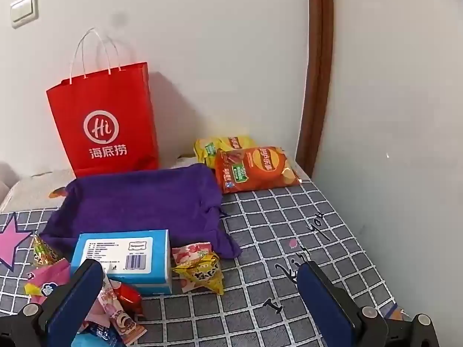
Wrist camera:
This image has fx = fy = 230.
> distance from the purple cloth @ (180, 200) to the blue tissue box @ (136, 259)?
The distance is about 20.2 centimetres.
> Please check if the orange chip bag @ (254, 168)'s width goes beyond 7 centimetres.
yes
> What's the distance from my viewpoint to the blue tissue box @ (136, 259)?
Approximately 31.2 centimetres.
